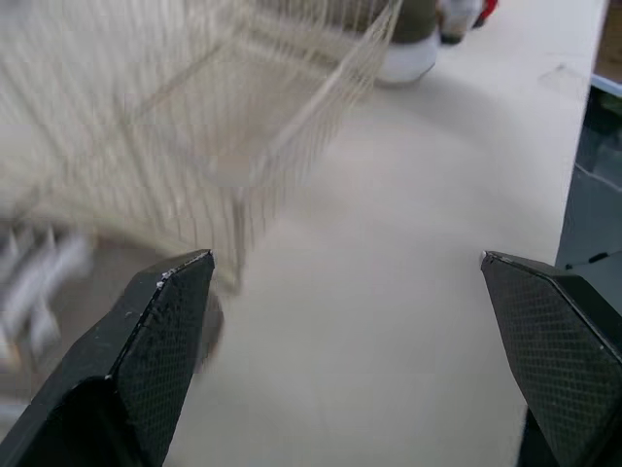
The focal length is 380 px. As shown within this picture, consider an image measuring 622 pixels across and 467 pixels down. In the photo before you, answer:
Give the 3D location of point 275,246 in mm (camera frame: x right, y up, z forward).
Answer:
(-27, -9, 282)

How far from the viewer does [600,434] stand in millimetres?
61

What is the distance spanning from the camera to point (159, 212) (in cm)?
28.6

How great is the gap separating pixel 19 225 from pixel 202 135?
0.165 meters

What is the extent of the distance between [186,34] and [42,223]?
287 millimetres

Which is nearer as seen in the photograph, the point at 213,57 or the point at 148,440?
the point at 148,440

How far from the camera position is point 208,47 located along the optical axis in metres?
0.399

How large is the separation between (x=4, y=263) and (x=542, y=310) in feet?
0.742

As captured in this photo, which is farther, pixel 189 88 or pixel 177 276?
pixel 189 88

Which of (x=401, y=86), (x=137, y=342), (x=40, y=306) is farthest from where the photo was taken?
(x=401, y=86)

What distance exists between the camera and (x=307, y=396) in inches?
9.02

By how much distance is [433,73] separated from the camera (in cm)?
42.2

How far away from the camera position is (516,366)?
3.33 inches

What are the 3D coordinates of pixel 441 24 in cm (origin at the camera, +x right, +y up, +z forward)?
(14.8, 24.0, 43.4)

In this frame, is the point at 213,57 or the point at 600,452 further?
the point at 213,57

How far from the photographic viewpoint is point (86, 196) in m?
0.287

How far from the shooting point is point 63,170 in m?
0.297

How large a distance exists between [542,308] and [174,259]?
3.12 inches

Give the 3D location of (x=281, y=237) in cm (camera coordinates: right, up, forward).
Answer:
(-2.4, -0.3, 28.7)

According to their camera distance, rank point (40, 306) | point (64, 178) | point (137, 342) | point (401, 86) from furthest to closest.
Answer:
point (401, 86)
point (64, 178)
point (40, 306)
point (137, 342)

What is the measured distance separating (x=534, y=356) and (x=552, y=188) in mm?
332

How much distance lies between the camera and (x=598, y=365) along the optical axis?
0.060 m

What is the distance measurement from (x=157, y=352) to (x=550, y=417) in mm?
75
